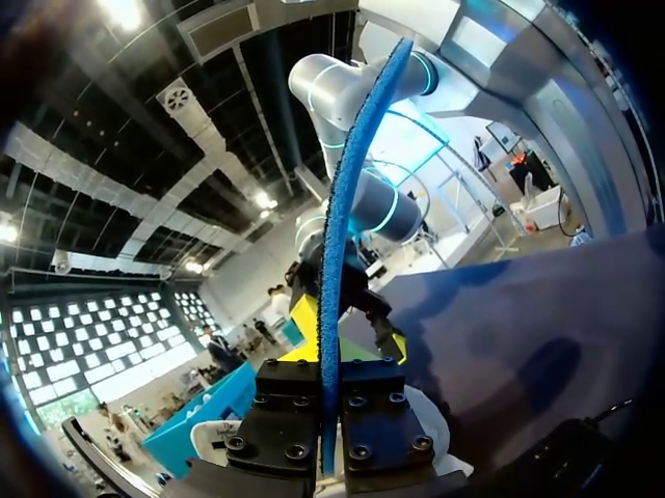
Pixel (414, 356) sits 0.31 m from the camera.
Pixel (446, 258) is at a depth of 2.46 m.
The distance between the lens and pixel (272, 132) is 4.84 m.
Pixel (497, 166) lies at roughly 1.91 m from the camera.
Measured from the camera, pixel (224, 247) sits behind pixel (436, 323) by 6.66 m.
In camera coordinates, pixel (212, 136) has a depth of 3.70 m.
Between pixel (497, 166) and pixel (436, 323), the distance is 2.65 m.
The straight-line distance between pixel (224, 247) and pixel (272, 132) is 4.21 m.
